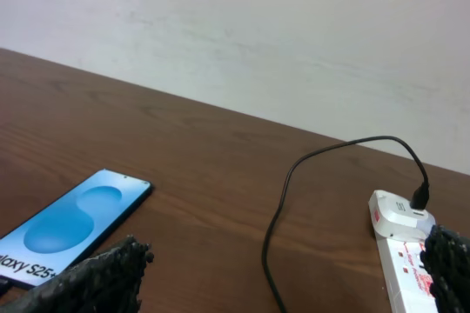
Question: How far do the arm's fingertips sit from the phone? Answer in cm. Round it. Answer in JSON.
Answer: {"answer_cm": 27}

